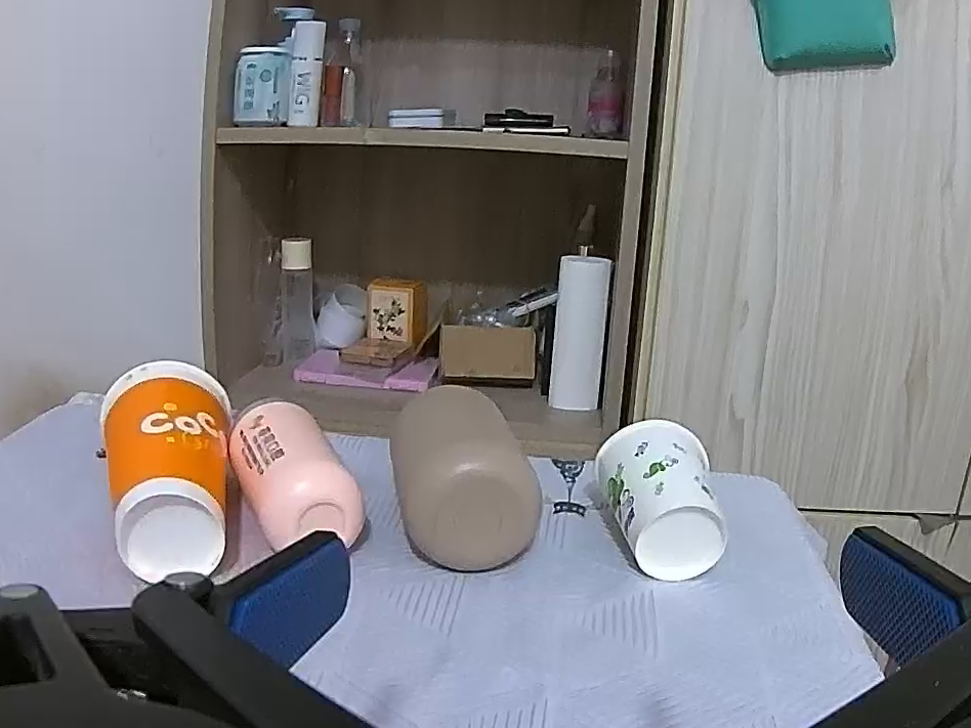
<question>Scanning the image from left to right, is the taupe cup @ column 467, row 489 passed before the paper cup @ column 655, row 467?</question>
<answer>yes</answer>
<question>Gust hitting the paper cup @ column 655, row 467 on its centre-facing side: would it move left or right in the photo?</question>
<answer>right</answer>
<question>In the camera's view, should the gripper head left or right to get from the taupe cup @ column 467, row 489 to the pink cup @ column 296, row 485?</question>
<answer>left</answer>
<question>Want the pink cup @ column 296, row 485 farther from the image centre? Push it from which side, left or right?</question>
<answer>right</answer>
